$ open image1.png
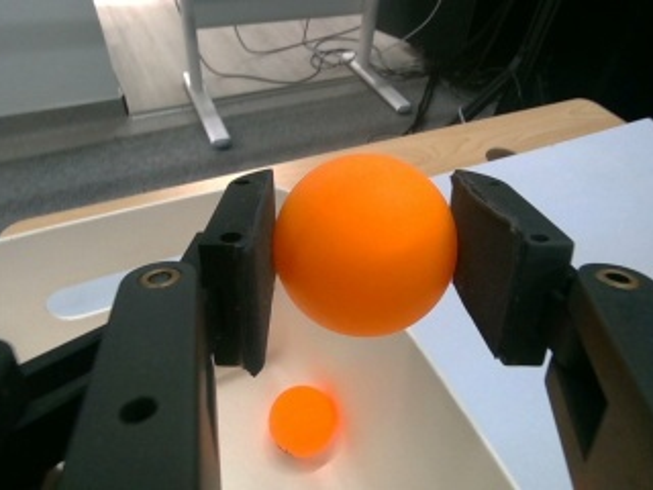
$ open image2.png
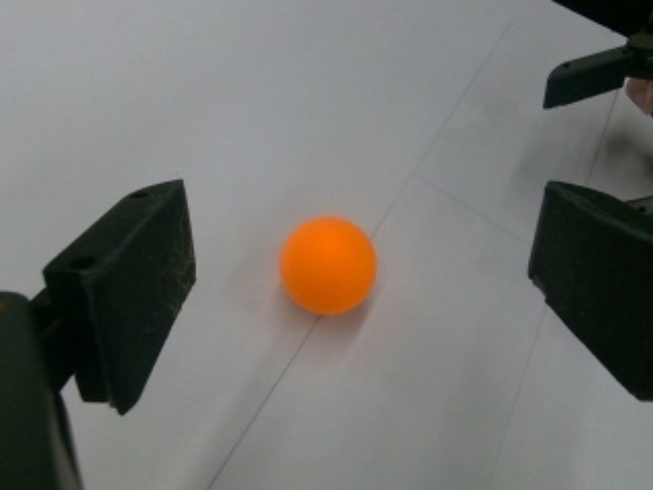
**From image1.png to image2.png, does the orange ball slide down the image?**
no

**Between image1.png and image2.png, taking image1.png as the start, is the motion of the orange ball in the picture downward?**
no

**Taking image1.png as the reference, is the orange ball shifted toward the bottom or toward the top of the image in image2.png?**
toward the top

